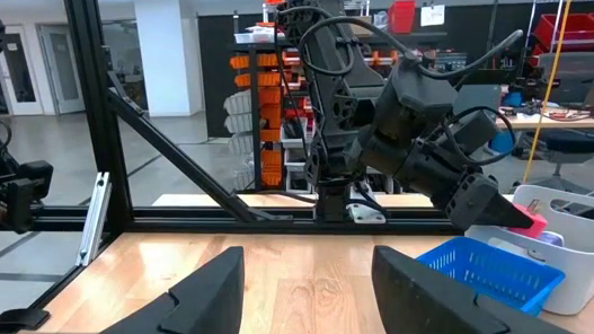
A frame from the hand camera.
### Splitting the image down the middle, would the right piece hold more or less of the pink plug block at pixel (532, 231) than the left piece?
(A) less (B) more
B

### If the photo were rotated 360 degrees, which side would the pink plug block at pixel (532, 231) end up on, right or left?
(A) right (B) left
A

